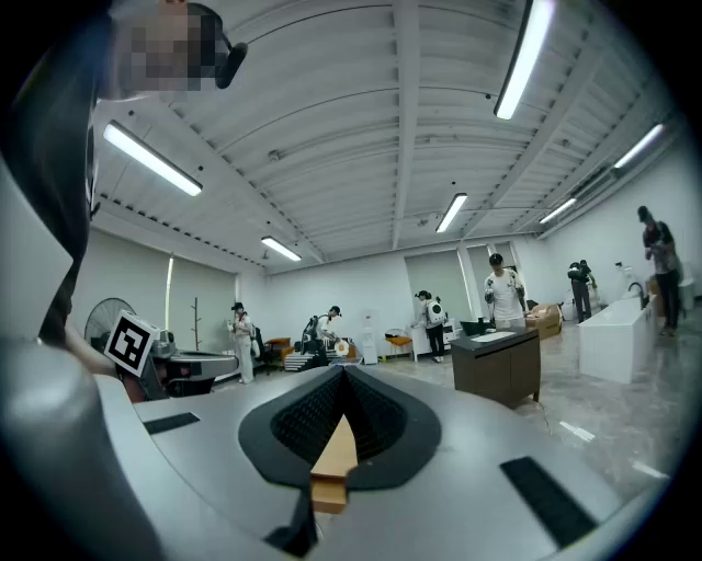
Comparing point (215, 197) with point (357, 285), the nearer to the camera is point (215, 197).
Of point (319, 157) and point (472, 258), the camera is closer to point (319, 157).
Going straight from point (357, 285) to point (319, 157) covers 3.0 meters.
